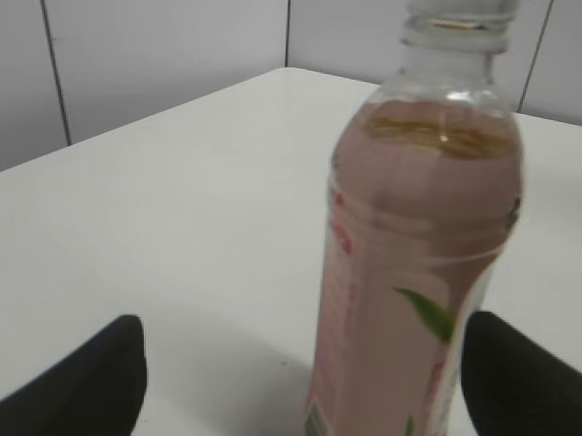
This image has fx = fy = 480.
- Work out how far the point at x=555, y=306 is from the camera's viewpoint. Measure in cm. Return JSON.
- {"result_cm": 30}
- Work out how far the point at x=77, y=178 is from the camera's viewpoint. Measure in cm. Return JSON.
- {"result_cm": 40}
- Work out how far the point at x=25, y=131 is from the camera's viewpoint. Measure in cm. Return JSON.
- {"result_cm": 50}
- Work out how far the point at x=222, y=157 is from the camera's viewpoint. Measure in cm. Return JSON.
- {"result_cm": 46}
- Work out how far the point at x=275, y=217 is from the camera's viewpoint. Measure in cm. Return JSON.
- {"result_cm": 39}
